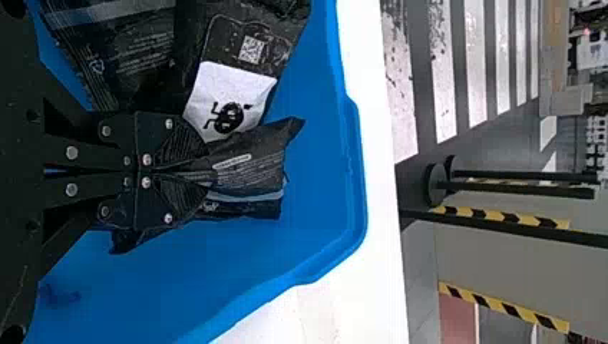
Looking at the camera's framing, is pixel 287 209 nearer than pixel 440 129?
Yes

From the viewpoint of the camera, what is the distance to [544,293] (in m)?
1.94

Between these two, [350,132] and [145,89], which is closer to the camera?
[145,89]

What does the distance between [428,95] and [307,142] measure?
86.37 inches

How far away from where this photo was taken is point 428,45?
2.17 metres

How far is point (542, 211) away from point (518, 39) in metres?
3.04

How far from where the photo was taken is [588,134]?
825.4cm

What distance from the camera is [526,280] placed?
1990 mm

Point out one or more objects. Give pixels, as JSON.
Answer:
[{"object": "white-labelled packet", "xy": [230, 101]}, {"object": "black packet", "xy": [251, 166]}]

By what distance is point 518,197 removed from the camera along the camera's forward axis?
7.261 ft

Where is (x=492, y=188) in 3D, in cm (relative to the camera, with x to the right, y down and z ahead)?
(122.1, 11.5, 200.0)

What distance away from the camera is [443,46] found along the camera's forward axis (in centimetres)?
236.2

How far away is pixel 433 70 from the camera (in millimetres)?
2249

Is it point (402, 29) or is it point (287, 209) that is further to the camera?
point (402, 29)

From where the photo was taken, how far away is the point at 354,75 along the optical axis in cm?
36.2

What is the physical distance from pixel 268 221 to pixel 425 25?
7.561ft

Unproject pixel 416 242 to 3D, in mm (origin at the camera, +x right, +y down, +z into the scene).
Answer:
(780, 503, 2153)

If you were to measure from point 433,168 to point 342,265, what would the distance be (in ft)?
6.84
